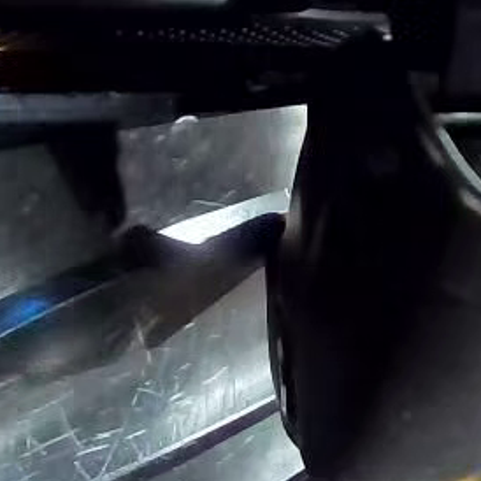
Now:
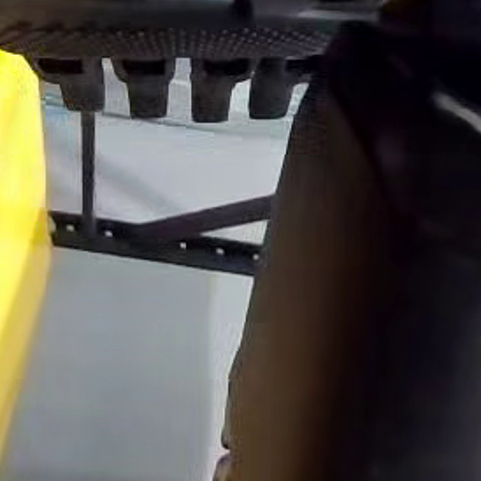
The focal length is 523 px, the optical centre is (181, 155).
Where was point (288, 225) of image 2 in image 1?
on the gripper
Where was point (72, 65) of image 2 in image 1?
on the gripper
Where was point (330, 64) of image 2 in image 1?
on the gripper
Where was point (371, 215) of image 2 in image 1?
on the gripper
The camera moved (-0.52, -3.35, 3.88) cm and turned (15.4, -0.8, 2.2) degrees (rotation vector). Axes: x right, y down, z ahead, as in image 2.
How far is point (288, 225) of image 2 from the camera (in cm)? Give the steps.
In image 1: it moves with the camera, so can't triangulate
Estimated depth ~ 7.2 cm
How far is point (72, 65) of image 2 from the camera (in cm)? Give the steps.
In image 1: it moves with the camera, so can't triangulate
Estimated depth ~ 10.3 cm
